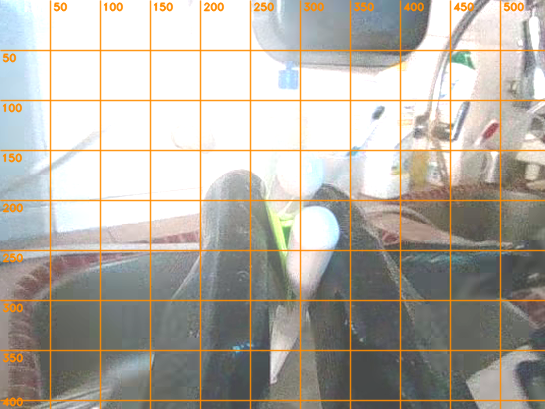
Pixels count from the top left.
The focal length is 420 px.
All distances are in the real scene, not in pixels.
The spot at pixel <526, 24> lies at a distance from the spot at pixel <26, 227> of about 28 inches.
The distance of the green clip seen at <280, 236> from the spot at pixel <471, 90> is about 30 inches.
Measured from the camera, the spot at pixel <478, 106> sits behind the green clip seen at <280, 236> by 27 inches.
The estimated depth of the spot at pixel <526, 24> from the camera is 23 inches.
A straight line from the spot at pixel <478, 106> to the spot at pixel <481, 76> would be 3 inches long.
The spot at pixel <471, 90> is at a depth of 29 inches.
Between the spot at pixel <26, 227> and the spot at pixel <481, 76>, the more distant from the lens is the spot at pixel <481, 76>.
